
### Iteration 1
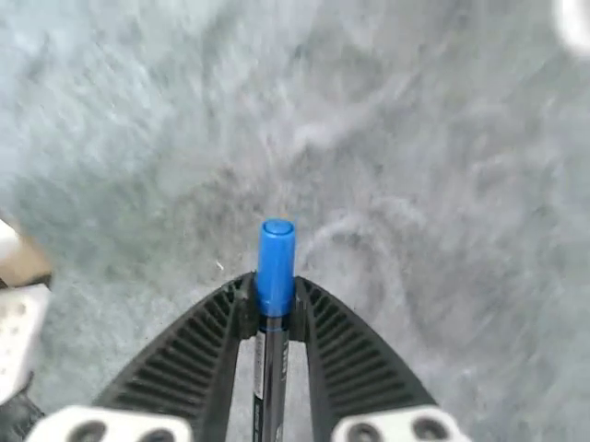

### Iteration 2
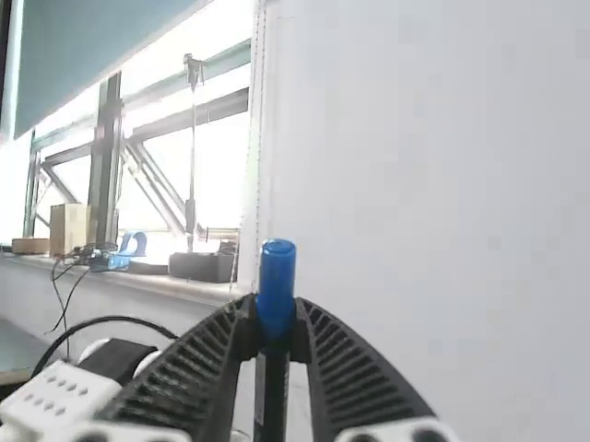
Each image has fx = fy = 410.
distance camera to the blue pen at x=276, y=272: 11.8 cm
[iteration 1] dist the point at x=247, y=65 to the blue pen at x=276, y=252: 10.5 cm
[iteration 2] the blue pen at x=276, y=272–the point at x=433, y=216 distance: 39.6 cm
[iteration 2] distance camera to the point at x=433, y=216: 48.0 cm
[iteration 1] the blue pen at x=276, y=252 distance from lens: 12.0 cm
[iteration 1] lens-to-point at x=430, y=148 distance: 19.2 cm
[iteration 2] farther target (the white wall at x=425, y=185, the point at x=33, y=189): the point at x=33, y=189
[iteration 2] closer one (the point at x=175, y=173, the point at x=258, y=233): the point at x=258, y=233
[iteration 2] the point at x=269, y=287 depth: 11.9 cm
